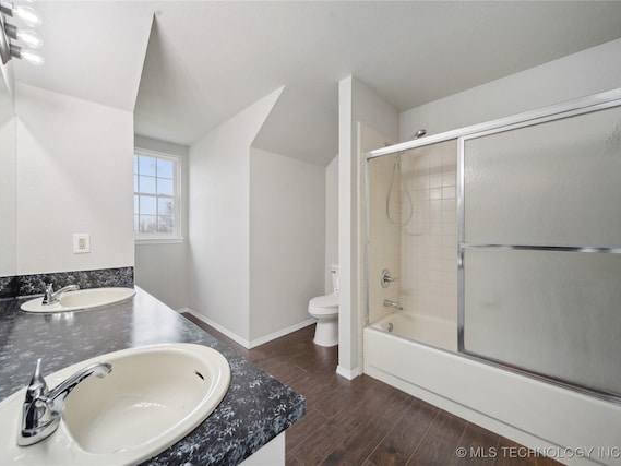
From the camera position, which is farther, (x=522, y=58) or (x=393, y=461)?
(x=522, y=58)

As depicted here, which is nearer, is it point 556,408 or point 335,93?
point 556,408

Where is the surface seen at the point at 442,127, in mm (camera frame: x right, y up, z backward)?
(1281, 1029, -2429)

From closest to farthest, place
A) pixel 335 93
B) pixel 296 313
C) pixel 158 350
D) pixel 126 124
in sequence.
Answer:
1. pixel 158 350
2. pixel 126 124
3. pixel 335 93
4. pixel 296 313

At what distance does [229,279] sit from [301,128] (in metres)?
1.84

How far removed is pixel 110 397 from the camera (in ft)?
2.42

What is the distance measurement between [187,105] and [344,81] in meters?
1.54

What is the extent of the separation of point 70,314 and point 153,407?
74 centimetres

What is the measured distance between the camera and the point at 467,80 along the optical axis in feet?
6.99

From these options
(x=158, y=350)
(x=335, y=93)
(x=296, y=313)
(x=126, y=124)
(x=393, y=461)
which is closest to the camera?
(x=158, y=350)

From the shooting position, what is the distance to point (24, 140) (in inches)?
52.6

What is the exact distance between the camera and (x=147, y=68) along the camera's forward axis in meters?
1.89

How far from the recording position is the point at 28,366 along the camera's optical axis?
2.39ft

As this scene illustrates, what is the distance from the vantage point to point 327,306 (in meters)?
2.55

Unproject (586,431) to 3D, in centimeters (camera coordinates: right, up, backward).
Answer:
(136, -98, -125)

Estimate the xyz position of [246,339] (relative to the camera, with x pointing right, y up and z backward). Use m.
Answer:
(-0.67, -1.11, -2.57)

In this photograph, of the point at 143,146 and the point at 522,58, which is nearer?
the point at 522,58

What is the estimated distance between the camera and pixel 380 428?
1.52 m

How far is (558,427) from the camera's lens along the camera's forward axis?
131 cm

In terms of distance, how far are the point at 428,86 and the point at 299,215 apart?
1801mm

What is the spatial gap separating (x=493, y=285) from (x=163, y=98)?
3.13 m

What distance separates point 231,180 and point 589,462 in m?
3.22

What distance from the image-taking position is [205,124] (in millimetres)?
2893
